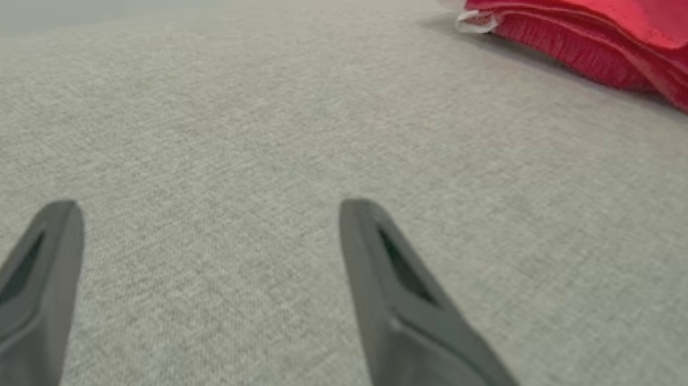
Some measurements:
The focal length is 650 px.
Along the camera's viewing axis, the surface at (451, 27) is 38.9 cm out.
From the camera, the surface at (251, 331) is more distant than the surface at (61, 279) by 5.9 cm.
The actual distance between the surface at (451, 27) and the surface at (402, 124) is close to 16.0 cm.
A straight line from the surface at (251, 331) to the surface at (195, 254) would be 2.6 cm long.
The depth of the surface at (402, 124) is 25.2 cm.
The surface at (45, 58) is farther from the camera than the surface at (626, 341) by 6.7 cm.
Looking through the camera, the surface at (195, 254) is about 15.9 cm away.
